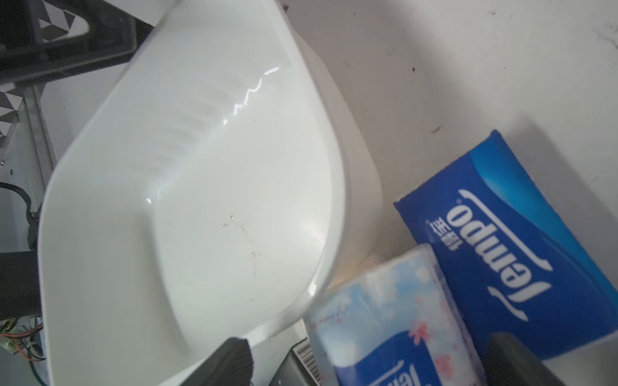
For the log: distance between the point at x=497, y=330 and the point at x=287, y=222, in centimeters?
11.9cm

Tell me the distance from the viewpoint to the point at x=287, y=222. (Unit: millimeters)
182mm

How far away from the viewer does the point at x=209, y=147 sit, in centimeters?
22.5cm

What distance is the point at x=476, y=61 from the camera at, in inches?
4.9in

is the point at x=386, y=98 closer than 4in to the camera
no

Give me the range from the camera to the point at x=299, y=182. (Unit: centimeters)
17.8cm

